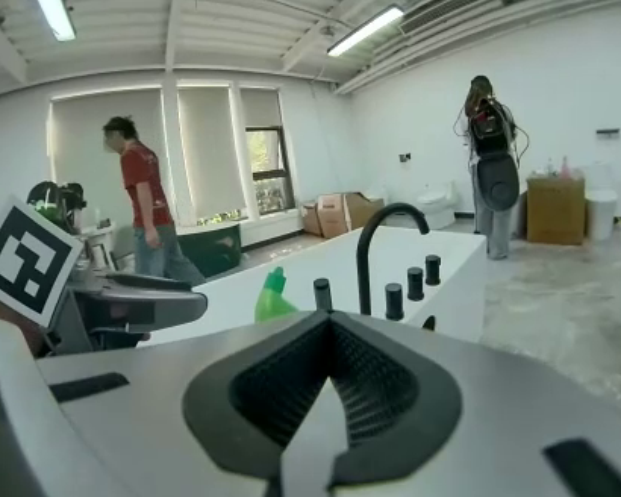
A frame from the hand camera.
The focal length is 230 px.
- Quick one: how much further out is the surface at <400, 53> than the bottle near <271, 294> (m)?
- 1.88 meters
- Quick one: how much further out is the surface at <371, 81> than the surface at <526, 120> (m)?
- 1.47 meters
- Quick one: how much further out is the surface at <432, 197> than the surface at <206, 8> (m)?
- 1.19 meters
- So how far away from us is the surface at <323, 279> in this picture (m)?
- 0.39 meters
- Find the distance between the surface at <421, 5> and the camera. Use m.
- 1.43 meters
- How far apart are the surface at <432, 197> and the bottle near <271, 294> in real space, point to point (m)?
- 2.84 meters
